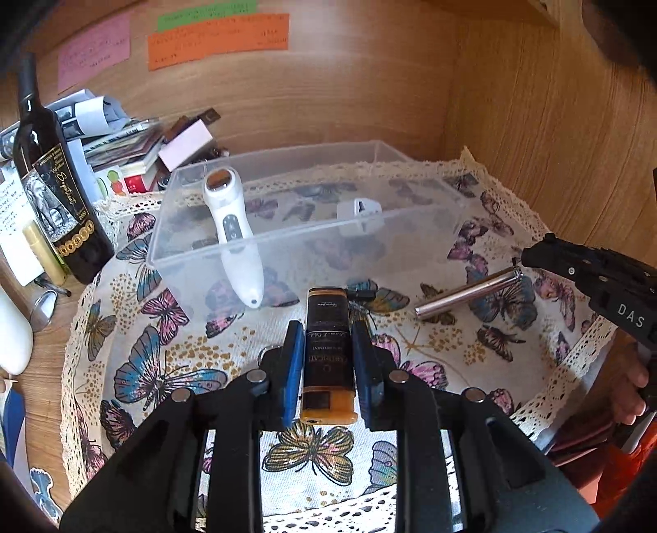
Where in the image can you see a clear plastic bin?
(287, 235)

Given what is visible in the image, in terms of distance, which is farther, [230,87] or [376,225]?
[230,87]

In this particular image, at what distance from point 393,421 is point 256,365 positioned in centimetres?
12.1

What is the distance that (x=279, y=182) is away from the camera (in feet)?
1.059

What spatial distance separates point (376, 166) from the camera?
318mm

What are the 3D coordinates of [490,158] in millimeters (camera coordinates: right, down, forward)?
(275, -182, 337)

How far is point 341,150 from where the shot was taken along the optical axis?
0.962 ft

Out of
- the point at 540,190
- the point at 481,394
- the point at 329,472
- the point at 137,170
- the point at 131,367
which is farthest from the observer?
the point at 540,190

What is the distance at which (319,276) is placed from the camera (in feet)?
0.634

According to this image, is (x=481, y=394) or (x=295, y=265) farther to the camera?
(x=295, y=265)

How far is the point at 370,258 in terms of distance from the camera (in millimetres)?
200

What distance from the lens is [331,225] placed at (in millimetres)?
157

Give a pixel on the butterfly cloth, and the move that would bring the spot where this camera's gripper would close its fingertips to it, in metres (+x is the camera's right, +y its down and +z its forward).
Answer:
(172, 361), offset (-0.116, 0.036, 0.020)

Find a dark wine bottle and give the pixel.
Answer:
(53, 197)

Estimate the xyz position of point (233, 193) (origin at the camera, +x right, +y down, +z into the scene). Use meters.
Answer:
(-0.089, -0.067, 0.219)

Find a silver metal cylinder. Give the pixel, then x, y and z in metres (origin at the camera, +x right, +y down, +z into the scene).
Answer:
[464,295], at (0.111, 0.025, 0.183)

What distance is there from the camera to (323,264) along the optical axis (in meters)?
0.184

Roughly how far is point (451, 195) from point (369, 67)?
0.915ft

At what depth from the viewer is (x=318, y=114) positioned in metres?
0.353

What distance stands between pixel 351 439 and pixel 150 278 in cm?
22.3

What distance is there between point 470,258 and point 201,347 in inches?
11.05
